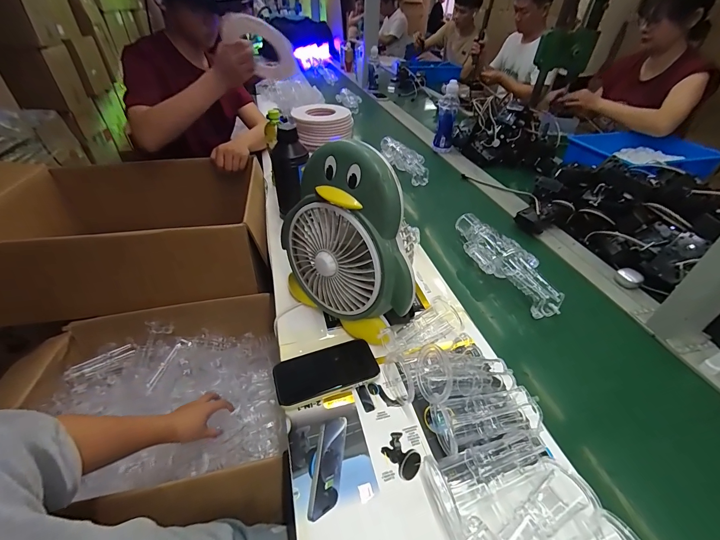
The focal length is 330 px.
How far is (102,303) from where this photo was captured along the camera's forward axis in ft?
2.53

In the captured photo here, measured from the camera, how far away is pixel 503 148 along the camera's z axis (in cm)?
113.6

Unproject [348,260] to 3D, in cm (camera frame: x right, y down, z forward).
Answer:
(-1.7, -1.4, 48.2)

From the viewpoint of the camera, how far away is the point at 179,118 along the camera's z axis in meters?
0.95

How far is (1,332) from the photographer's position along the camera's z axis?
1085mm

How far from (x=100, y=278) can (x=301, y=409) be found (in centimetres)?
61.0

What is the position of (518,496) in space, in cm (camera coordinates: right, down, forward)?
(17.4, 24.9, 36.1)

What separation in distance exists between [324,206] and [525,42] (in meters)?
2.05

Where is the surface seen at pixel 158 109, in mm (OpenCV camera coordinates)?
(-562, -447, 916)

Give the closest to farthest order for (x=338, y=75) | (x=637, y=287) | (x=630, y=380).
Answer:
(x=630, y=380) < (x=637, y=287) < (x=338, y=75)

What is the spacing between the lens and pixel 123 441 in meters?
0.48

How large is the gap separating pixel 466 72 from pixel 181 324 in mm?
2322

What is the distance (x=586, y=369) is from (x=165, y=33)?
4.824 ft

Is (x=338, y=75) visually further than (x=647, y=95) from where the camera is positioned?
Yes

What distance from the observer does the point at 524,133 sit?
115.5 cm

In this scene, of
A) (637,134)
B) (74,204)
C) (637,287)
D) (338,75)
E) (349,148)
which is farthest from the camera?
(338,75)

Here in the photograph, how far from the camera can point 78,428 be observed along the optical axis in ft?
1.38

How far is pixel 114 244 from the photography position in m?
0.71

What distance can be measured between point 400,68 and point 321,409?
214.1cm

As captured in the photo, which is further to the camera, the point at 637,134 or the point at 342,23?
the point at 342,23

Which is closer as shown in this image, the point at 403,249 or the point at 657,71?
the point at 403,249

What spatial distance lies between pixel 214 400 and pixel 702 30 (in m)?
1.89

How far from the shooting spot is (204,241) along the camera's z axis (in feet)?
2.44
